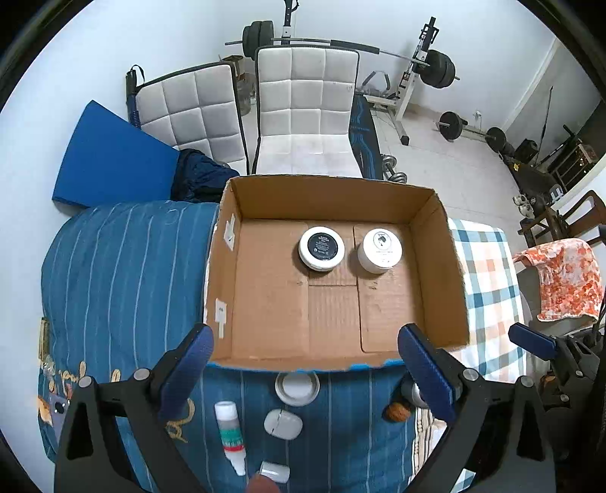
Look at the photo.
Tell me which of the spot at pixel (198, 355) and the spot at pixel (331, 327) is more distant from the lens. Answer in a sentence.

The spot at pixel (331, 327) is further.

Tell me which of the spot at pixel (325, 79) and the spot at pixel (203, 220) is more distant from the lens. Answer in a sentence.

The spot at pixel (325, 79) is further.

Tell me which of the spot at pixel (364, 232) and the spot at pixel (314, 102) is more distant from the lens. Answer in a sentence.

The spot at pixel (314, 102) is further.

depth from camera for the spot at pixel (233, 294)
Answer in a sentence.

I'd say 13.3 inches.

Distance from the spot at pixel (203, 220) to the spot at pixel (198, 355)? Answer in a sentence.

My estimate is 13.4 inches.

